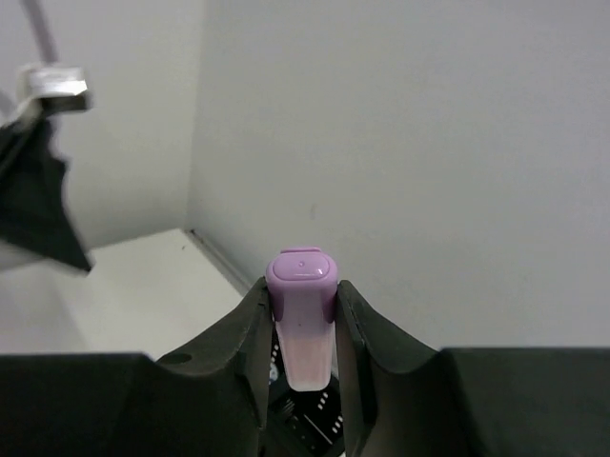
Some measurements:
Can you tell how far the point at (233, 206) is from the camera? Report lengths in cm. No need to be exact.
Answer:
79
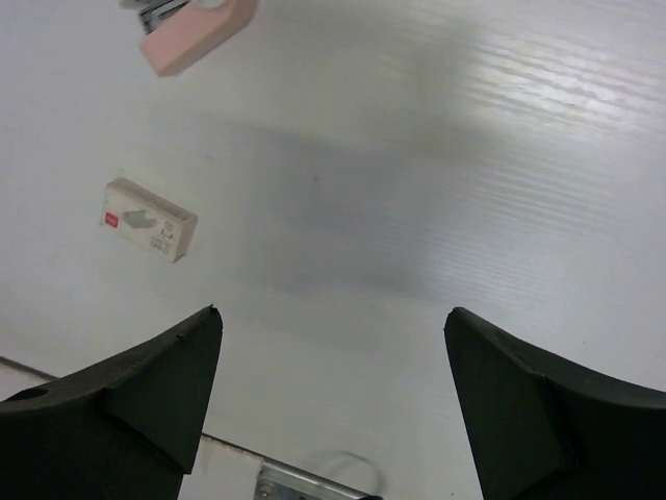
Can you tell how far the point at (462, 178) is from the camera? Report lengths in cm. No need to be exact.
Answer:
21
